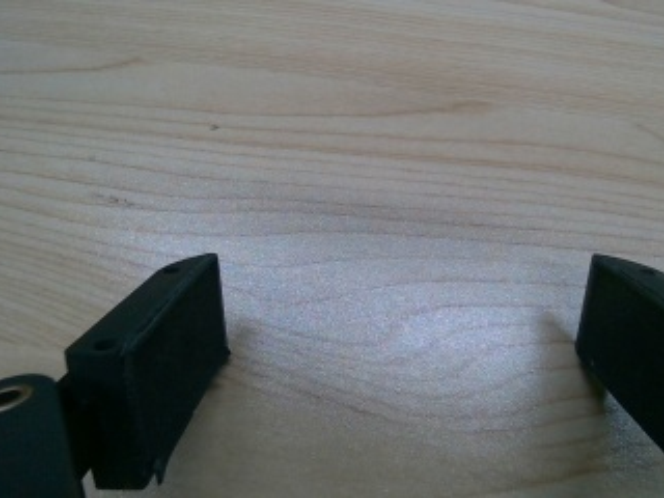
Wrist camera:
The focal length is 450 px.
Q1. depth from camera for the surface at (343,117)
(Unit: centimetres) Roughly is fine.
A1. 14 cm.

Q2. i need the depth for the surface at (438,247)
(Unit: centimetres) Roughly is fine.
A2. 12 cm or so.

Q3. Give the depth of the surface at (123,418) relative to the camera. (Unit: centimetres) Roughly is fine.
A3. Depth: 6 cm.

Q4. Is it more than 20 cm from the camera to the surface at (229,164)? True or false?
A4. false

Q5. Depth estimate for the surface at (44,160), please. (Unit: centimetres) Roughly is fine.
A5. Roughly 14 cm.

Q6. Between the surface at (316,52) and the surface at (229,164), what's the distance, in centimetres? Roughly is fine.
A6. Looks like 5 cm.

